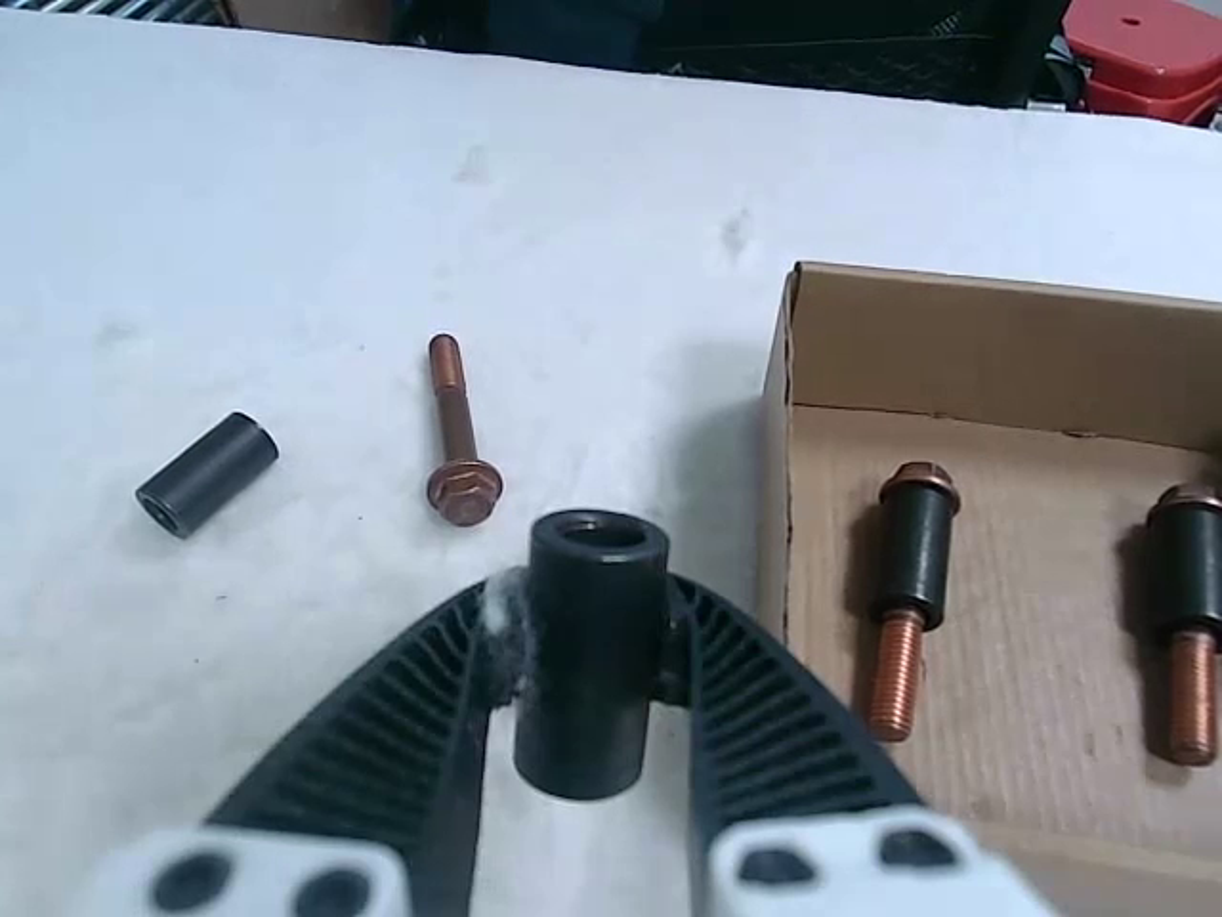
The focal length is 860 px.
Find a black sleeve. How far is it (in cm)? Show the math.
Pixel: (585, 660)
Edges: (586, 798), (607, 513)
Span in pixels = √((607 − 586)² + (798 − 513)²) = 286 px
True span ≈ 4.1 cm
Distance from the camera = focal length × true span / span in pixels = 860 × 4.1 / 286 = 12.3 cm
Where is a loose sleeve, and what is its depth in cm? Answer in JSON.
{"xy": [207, 474], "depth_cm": 23.5}
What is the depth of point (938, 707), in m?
0.204
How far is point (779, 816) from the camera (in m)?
0.083
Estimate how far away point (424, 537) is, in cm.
24.3
